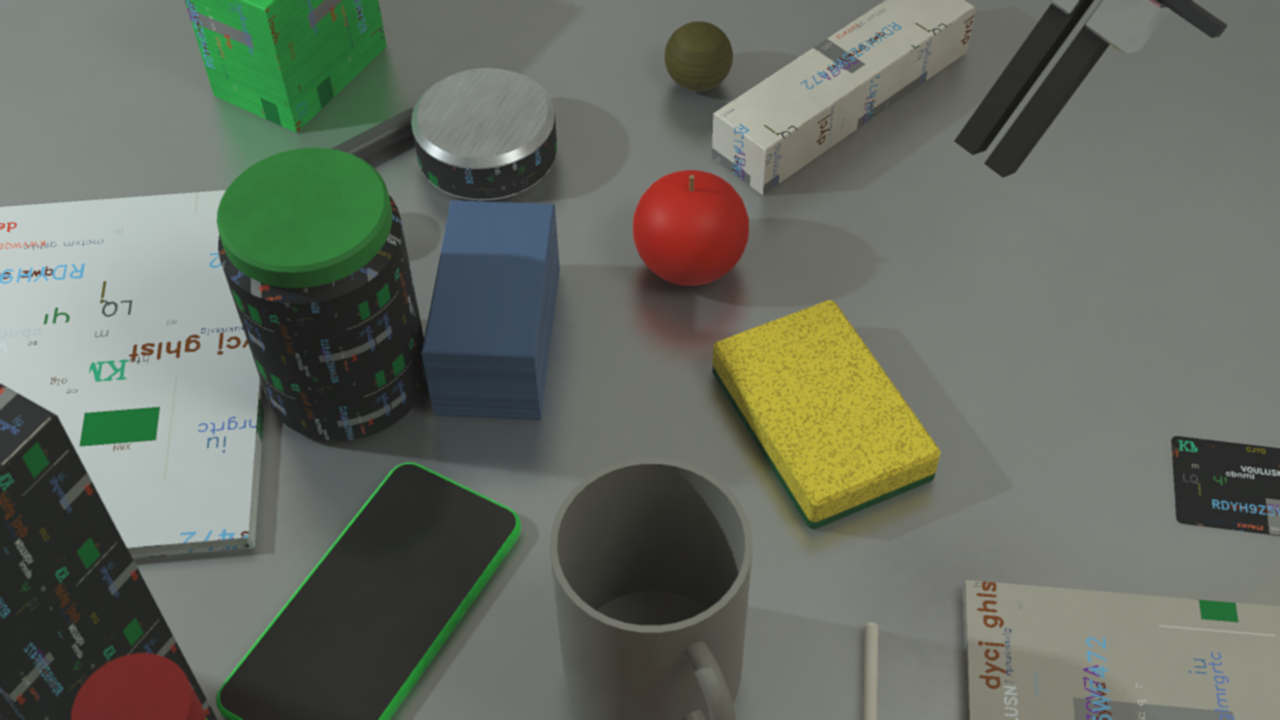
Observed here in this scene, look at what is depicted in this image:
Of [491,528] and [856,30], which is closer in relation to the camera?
[491,528]

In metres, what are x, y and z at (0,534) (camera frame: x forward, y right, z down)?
(0.474, -0.196, 0.054)

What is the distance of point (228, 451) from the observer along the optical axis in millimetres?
795

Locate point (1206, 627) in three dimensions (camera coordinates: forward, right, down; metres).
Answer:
(0.727, 0.267, 0.126)

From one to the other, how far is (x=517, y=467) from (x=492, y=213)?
0.140 metres

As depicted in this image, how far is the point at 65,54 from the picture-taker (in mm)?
1002

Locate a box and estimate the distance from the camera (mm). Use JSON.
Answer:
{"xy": [837, 87], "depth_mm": 918}

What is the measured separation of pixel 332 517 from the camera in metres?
0.782

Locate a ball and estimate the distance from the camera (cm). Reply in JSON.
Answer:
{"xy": [698, 56], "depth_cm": 94.0}

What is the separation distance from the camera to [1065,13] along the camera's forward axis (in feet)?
2.089

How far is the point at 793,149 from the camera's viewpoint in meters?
0.909

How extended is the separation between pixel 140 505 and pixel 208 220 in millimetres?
195

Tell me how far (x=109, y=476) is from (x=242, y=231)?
0.531 ft

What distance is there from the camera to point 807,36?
1004 millimetres

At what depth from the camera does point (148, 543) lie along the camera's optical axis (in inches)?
29.97

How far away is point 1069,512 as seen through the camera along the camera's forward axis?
77.8cm

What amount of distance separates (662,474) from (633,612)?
103mm

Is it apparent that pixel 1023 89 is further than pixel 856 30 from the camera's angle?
No

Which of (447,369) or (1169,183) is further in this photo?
(1169,183)
